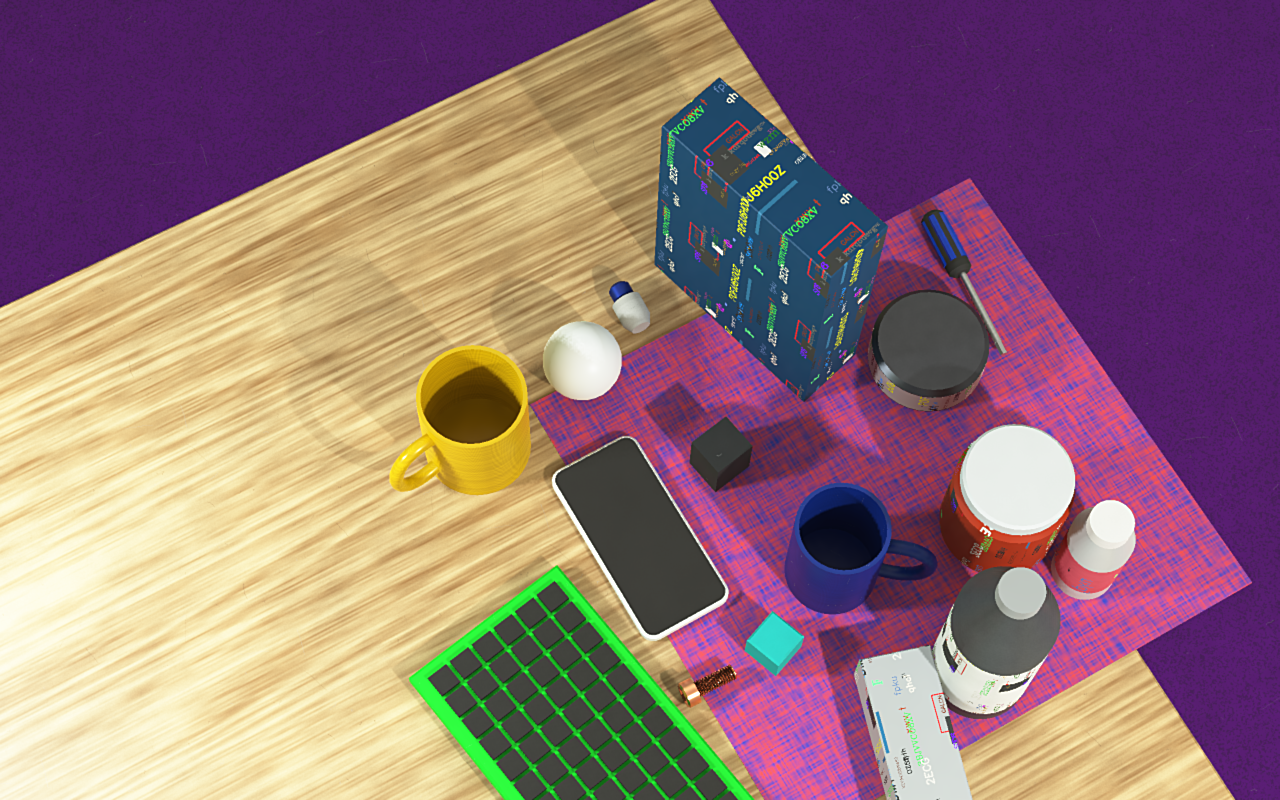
What distance is the cube at (774, 643) from the camera at (feet)? Somewhere near 5.2 feet.
How far is the cube at (774, 643) from the bolt at (705, 685) (feet)? It comes to 0.2 feet.
So how far is the bottle at (1094, 550) from the screwdriver at (956, 263) (feet)? 0.9 feet
